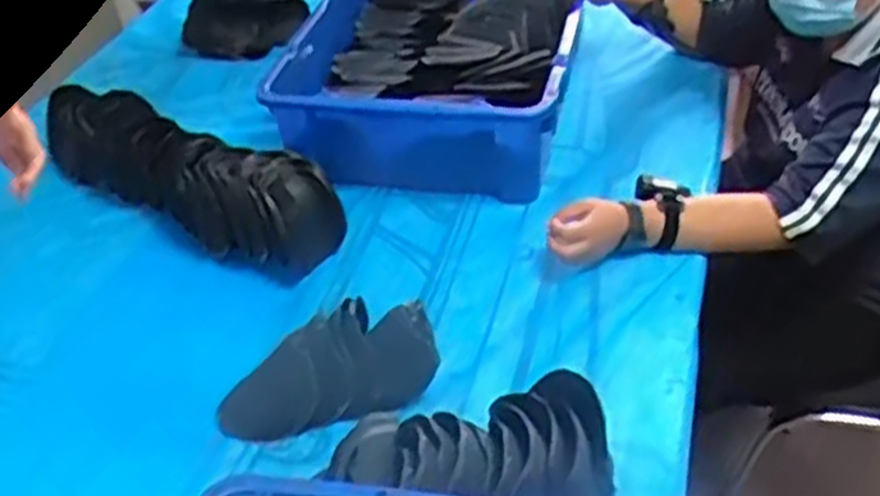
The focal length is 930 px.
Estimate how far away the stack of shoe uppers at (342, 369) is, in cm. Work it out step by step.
Opposite edges: (216, 410), (438, 353)
True span ≈ 26.2 cm
Span in pixels = √((438 − 216)² + (410 − 353)²) = 229 px
Distance = focal length × true span ÷ span in pixels = 930 × 26.2 ÷ 229 = 106.4 cm
